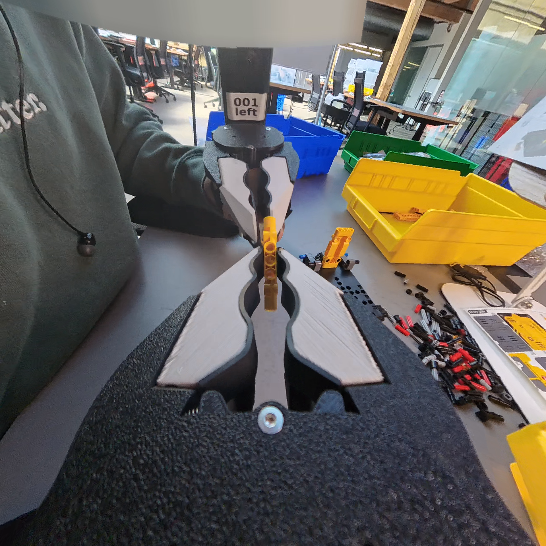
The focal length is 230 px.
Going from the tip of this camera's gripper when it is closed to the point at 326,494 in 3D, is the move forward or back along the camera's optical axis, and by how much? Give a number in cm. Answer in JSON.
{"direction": "back", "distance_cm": 11.1}

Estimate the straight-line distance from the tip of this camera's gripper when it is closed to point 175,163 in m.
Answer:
0.273

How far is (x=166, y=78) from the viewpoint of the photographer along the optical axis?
15.949ft

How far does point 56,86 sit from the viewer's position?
20.0 cm

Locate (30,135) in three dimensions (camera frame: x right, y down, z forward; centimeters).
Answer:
(-18.1, -10.3, 17.1)

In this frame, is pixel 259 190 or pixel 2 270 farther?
pixel 259 190

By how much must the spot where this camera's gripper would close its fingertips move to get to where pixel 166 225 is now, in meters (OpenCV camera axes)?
(-0.158, -0.056, 0.187)

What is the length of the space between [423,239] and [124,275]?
1.300ft

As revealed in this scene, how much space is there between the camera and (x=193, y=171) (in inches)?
12.51

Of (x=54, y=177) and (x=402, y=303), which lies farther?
(x=402, y=303)

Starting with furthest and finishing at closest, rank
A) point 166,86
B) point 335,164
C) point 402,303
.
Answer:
point 166,86, point 335,164, point 402,303

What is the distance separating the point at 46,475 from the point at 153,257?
213 mm

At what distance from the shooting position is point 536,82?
3.402 metres

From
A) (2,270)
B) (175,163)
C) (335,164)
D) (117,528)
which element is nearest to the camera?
(117,528)

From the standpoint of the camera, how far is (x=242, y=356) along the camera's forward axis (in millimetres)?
70

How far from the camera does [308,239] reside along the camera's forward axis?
38.7 centimetres

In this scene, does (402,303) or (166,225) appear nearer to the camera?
(402,303)

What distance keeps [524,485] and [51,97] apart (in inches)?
18.84

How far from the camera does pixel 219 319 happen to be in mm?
83

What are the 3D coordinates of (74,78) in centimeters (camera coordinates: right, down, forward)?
(-19.1, -18.6, 22.0)

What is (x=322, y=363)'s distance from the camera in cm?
6.8

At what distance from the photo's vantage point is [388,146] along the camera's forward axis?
73.2 centimetres

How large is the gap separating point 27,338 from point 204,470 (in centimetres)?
19.3

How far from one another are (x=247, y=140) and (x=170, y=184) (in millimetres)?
171

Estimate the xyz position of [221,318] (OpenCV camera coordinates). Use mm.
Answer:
(-19, 17, 83)

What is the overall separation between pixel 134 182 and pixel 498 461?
0.527 metres

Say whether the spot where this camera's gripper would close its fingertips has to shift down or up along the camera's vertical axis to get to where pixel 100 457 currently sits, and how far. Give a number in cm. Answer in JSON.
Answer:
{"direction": "down", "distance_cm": 5.4}
